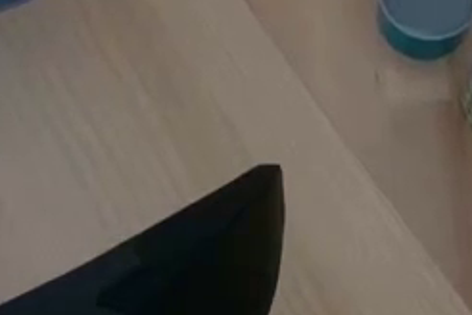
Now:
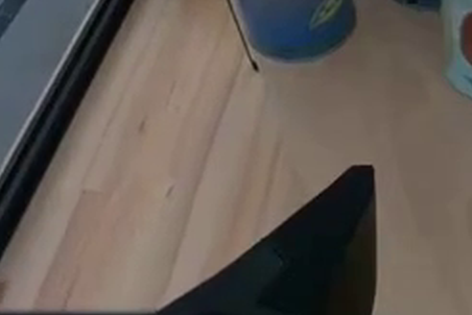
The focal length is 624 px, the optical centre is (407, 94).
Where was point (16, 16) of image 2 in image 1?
out of view
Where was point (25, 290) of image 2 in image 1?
out of view
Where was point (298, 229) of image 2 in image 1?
on the gripper
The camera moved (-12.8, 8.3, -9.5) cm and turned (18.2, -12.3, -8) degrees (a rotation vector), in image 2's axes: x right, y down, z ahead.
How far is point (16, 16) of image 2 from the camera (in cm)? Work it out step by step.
Same point in image 1: out of view, so can't triangulate
Depth ≈ 193.7 cm
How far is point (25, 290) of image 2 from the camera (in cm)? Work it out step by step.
Same point in image 1: out of view, so can't triangulate
Depth ≈ 44.1 cm
